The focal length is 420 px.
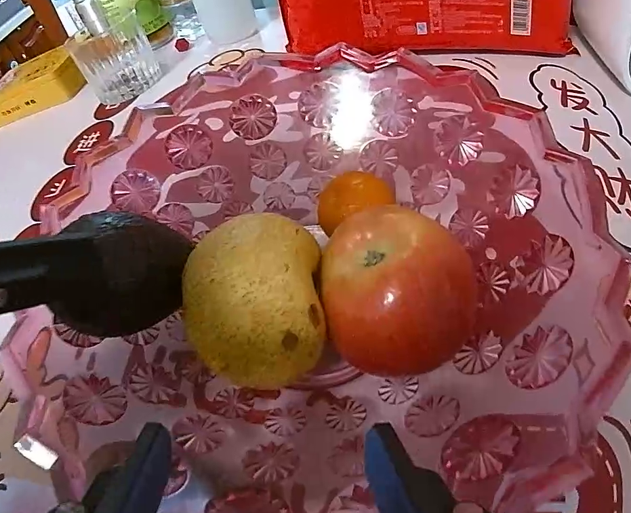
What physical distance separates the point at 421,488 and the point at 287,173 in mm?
208

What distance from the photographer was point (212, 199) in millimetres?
250

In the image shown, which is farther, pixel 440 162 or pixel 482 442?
pixel 440 162

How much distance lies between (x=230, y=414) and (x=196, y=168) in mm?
148

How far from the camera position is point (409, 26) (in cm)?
32.3

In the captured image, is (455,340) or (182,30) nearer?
(455,340)

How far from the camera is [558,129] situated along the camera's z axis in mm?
275

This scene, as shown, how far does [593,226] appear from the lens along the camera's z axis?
5.70 inches

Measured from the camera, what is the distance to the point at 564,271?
15.1 centimetres

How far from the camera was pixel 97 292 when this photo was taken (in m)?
0.146

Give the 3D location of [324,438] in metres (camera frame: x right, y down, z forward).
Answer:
(0.005, 0.074, 0.158)

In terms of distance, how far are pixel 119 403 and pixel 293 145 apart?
178 mm

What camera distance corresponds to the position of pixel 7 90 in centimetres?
41.3

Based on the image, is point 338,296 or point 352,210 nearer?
point 338,296

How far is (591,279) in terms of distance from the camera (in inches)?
5.35

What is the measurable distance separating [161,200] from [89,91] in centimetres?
32.1

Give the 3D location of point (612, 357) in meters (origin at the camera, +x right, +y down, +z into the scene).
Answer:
(0.100, 0.028, 0.109)

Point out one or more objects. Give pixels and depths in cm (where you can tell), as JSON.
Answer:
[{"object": "yellow pear", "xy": [256, 300], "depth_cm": 14.2}, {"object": "pink glass fruit bowl", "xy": [564, 290]}, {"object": "dark avocado", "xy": [129, 273], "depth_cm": 15.3}, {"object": "red apple", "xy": [397, 290], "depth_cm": 14.4}]
